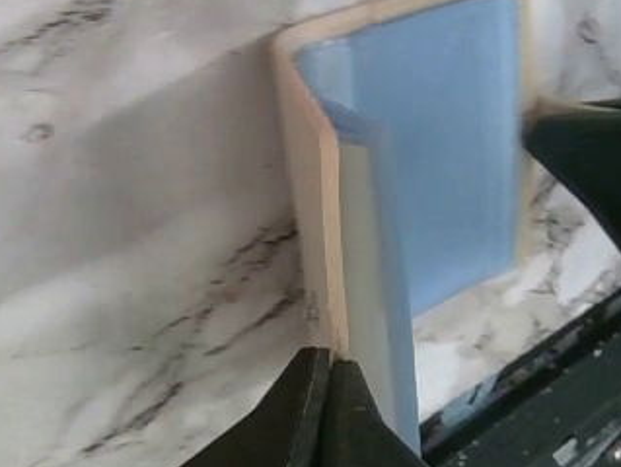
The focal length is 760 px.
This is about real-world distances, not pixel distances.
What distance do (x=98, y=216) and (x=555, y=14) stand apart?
0.530 ft

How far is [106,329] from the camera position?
0.626ft

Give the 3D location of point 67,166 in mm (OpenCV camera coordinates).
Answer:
(-53, -15, 172)

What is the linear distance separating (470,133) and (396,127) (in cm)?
3.1

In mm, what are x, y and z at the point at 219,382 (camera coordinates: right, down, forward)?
(-26, 43, 217)

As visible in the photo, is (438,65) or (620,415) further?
(620,415)

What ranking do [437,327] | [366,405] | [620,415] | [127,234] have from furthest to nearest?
1. [620,415]
2. [437,327]
3. [127,234]
4. [366,405]

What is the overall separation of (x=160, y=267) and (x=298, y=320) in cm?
5.1

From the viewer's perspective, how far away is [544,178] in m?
0.276

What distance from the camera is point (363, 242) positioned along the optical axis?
147mm

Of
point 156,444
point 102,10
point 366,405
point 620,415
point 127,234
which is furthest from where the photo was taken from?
point 620,415

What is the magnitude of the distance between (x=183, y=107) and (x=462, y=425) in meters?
0.198

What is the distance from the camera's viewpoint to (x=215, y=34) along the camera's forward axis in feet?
0.597

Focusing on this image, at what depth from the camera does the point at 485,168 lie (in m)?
0.248

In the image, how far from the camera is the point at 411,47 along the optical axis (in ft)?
0.703

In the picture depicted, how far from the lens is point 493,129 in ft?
0.799

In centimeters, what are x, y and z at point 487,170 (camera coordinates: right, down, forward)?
(5.8, -2.1, 24.9)

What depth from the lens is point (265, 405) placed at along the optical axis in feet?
0.370

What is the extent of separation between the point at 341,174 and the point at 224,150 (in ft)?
0.202

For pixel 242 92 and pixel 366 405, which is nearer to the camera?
pixel 366 405

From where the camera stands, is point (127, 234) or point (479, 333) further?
point (479, 333)

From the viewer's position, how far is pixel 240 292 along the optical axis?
211 mm

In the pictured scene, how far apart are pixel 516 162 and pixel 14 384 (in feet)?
0.559
